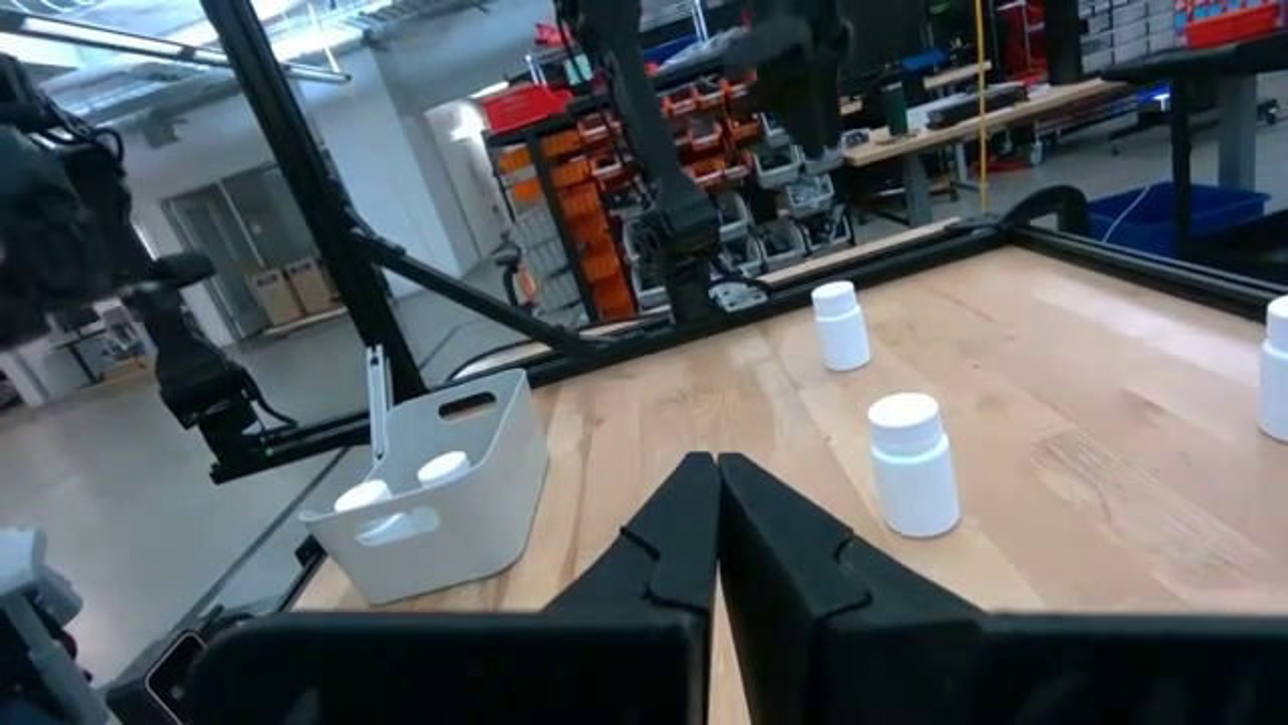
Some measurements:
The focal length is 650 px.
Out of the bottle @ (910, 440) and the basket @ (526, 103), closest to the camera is the bottle.
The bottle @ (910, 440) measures 0.04 metres across.
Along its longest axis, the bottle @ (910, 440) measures 0.08 metres.
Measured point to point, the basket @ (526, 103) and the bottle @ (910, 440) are 2.63 metres apart.
